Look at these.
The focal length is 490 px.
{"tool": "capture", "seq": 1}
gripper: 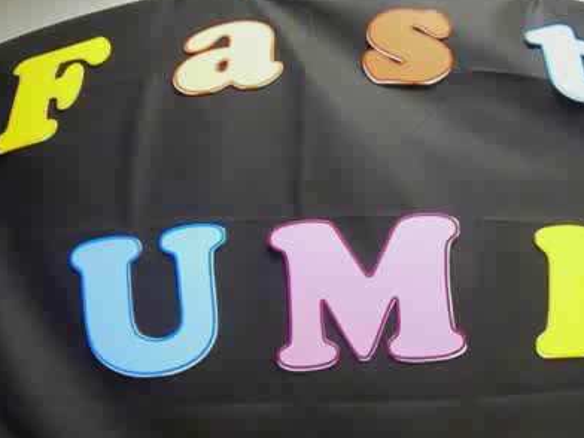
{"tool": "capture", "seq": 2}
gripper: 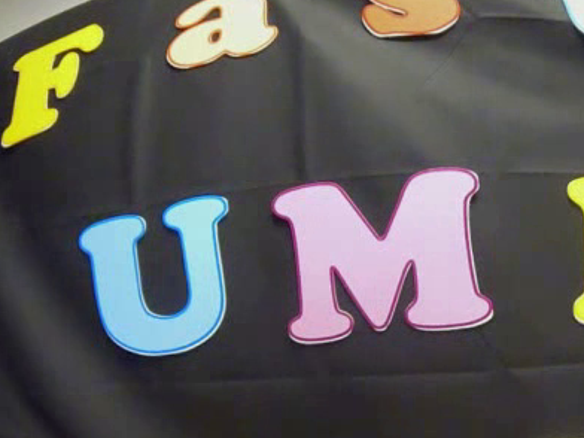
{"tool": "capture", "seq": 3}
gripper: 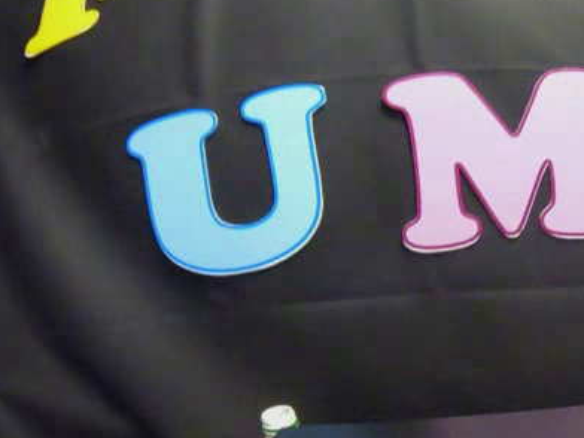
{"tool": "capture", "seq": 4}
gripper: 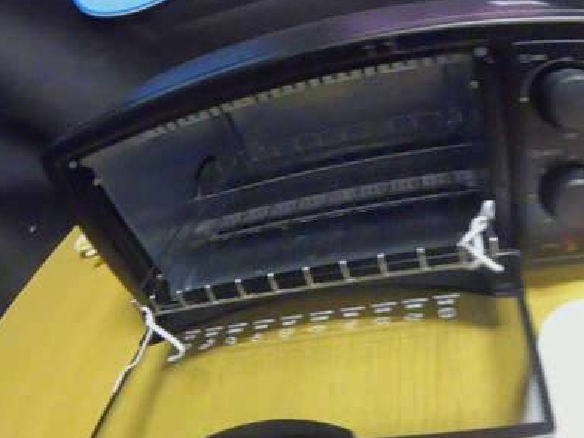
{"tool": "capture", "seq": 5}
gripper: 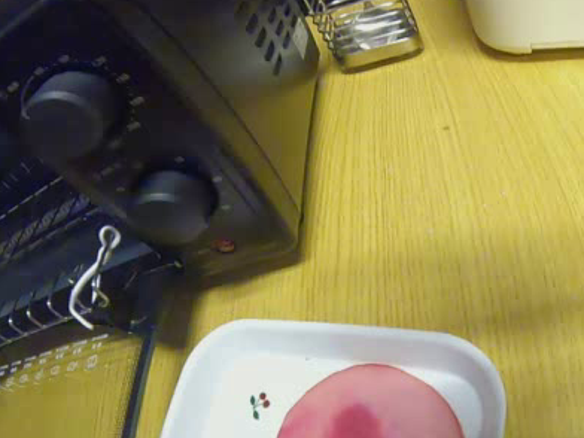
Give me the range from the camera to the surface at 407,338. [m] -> 0.193m
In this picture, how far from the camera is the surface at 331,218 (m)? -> 0.280m
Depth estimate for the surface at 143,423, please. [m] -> 0.239m
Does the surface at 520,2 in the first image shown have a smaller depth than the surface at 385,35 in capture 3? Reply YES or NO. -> NO
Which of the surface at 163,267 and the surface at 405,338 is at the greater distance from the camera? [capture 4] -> The surface at 163,267
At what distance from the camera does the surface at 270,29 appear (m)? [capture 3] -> 0.777m
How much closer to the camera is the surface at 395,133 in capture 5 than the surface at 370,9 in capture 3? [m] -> 0.425m
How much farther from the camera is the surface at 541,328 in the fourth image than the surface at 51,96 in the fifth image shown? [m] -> 0.096m
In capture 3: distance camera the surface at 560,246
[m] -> 0.654m
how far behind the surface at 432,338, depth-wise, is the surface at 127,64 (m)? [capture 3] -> 0.145m
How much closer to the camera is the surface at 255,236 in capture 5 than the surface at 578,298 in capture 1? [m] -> 0.607m
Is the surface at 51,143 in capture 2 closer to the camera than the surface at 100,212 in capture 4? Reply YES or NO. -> NO
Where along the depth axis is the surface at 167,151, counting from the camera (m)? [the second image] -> 0.966m
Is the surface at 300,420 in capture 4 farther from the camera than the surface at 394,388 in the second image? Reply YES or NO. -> NO
